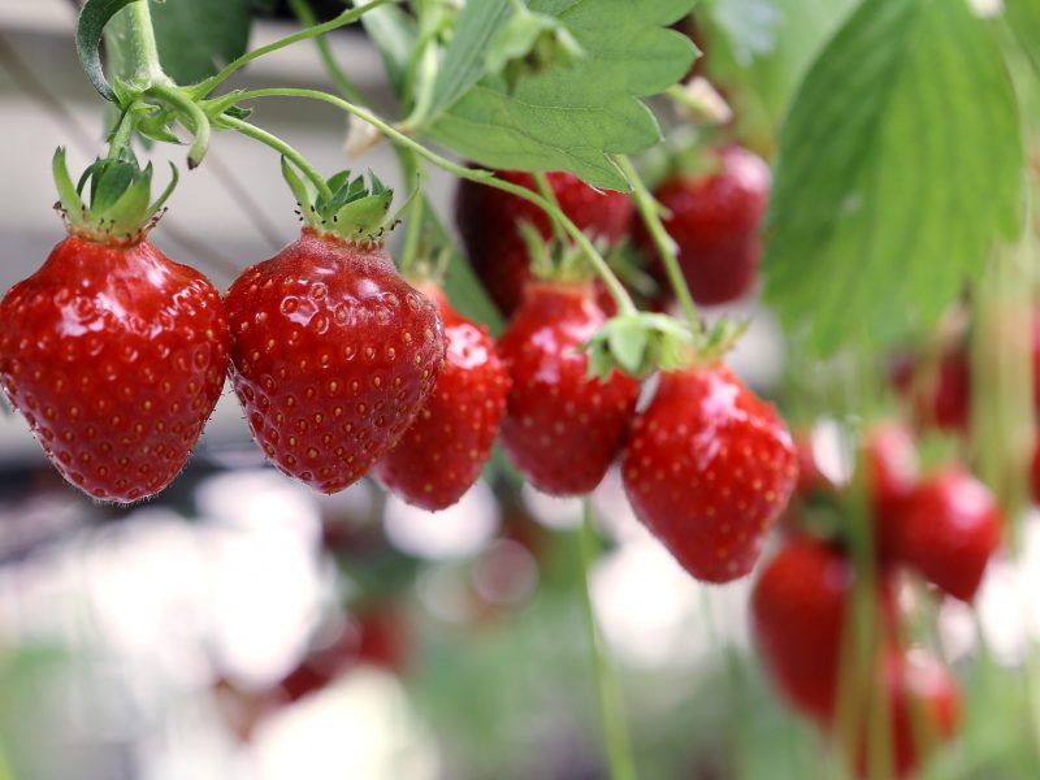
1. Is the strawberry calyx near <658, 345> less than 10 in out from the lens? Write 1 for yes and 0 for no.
0
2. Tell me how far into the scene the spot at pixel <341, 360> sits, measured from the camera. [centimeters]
approx. 29.6 cm
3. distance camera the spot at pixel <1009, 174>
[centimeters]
approx. 44.8 cm
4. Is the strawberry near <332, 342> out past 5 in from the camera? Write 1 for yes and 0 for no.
1
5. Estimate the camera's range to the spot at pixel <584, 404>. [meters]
approx. 0.367 m
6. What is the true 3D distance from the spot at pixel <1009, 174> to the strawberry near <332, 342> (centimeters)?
approx. 21.0 cm
